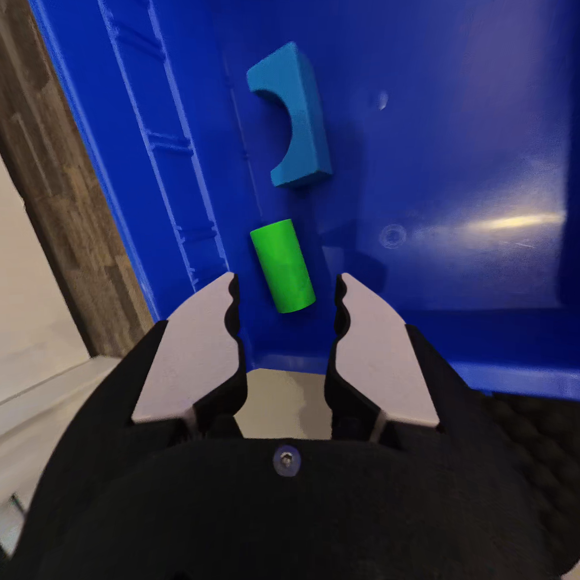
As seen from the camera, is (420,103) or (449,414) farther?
(420,103)

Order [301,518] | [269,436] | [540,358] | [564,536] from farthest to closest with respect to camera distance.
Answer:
[269,436] → [564,536] → [540,358] → [301,518]

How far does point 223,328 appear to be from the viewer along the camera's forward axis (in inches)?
3.47

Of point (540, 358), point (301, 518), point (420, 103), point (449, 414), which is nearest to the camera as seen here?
point (301, 518)

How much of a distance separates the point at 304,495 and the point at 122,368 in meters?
0.061

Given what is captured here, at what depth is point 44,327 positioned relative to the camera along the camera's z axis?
184.9cm

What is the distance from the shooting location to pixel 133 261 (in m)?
0.115

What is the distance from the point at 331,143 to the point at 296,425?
0.256 m

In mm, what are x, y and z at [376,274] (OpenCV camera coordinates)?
(60, -10, 167)

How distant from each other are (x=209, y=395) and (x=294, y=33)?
0.198 m

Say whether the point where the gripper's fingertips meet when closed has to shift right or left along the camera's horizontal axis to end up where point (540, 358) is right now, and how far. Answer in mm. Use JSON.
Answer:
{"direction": "right", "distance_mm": 113}

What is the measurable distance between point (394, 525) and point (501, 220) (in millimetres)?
153

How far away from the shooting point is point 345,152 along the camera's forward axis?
0.152 metres

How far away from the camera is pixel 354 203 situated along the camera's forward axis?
0.523 ft

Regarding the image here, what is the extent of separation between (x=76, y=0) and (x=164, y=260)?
0.352ft

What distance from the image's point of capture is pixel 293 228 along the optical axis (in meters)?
0.166

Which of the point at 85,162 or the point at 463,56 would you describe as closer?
the point at 463,56

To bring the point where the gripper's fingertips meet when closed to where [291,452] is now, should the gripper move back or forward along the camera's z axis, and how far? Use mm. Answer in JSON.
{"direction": "back", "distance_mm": 93}

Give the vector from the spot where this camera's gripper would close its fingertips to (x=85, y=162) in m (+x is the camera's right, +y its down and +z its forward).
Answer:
(-1.145, -0.711, 1.222)

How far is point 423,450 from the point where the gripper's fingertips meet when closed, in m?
0.104

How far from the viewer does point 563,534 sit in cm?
15.4

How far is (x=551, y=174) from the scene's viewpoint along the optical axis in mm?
118

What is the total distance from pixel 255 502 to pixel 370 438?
0.121ft

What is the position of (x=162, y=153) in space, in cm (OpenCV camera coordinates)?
(-6.6, -7.1, 12.6)

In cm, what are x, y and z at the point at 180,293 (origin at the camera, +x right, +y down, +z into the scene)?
(-6.0, 0.2, 13.2)

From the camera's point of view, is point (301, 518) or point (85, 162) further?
point (85, 162)

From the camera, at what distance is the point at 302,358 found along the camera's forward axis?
0.510 feet
